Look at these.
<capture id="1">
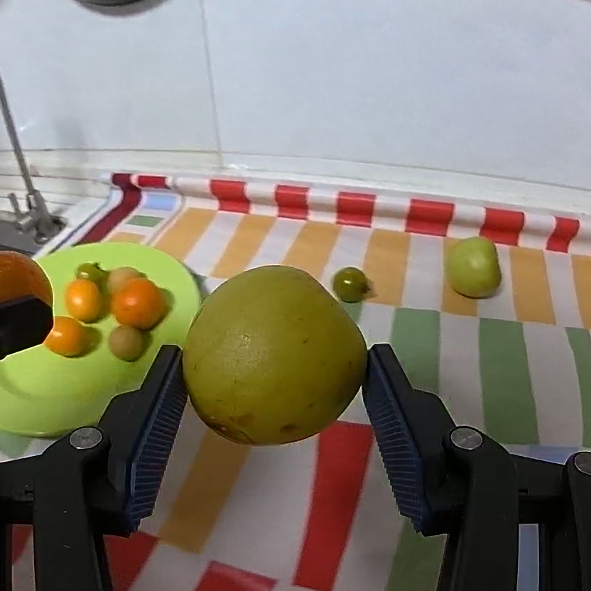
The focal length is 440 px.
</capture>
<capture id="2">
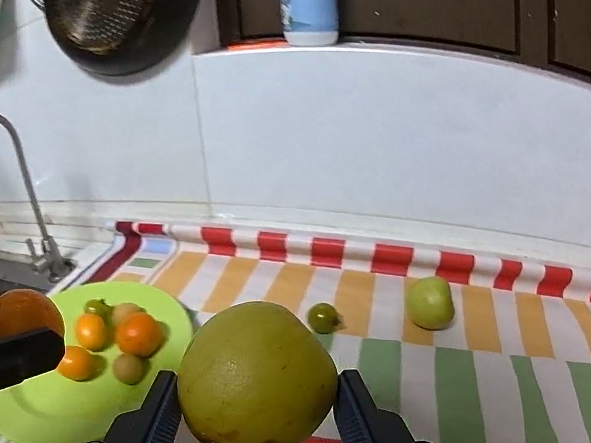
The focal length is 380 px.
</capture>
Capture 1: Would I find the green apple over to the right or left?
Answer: Right
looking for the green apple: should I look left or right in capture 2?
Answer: Right
